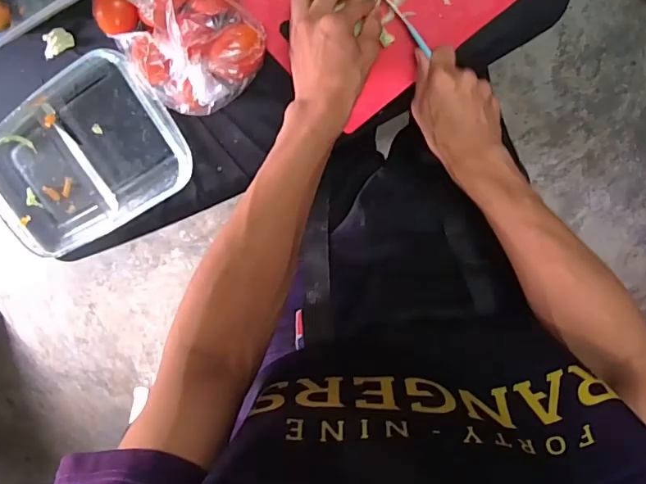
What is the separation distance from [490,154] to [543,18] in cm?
16.5

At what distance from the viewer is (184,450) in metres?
0.269

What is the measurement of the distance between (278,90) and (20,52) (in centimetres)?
31.6

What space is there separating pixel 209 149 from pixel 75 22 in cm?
20.9

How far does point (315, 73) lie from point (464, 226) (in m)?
0.215

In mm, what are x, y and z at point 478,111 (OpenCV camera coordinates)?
(141, -114, 429)

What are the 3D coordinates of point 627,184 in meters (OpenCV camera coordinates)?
(0.898, -0.128, 1.291)

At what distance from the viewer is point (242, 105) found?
19.96 inches

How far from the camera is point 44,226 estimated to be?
59.4 cm

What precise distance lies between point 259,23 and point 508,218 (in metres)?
0.287

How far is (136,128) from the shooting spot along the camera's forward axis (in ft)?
1.718

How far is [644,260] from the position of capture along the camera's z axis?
143.1cm

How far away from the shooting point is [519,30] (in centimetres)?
44.7

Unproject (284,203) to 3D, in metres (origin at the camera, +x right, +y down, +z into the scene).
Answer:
(-0.029, -0.029, 0.376)

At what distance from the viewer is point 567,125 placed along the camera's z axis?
120.3 centimetres

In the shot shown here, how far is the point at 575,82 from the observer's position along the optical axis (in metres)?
1.139

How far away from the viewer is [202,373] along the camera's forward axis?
1.017 feet
